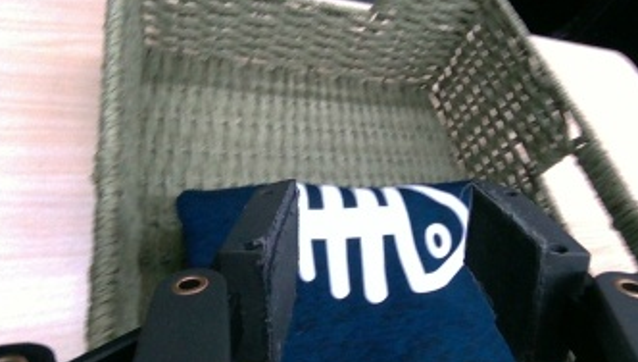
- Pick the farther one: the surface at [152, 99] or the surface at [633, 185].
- the surface at [633, 185]
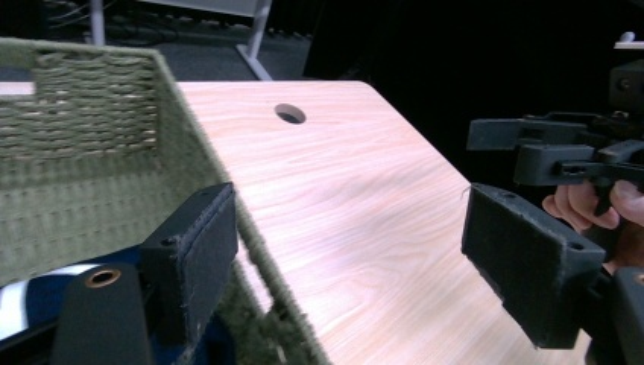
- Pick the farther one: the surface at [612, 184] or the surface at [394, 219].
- the surface at [394, 219]
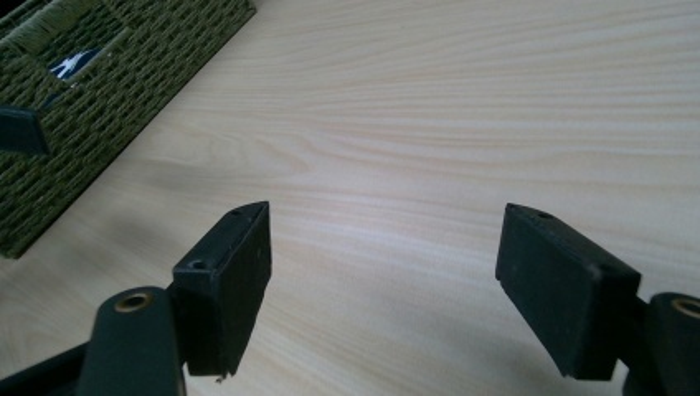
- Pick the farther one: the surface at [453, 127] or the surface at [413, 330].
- the surface at [453, 127]
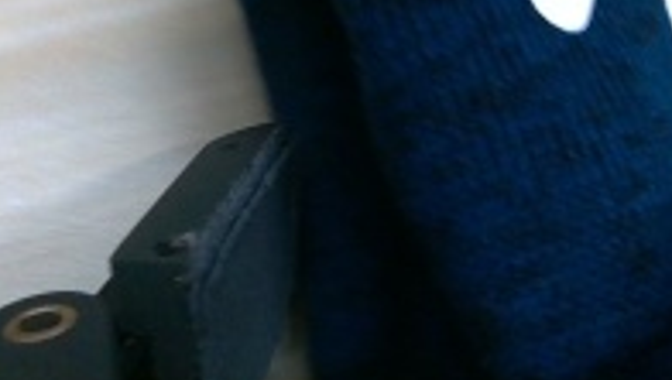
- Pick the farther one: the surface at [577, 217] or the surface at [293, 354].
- the surface at [293, 354]
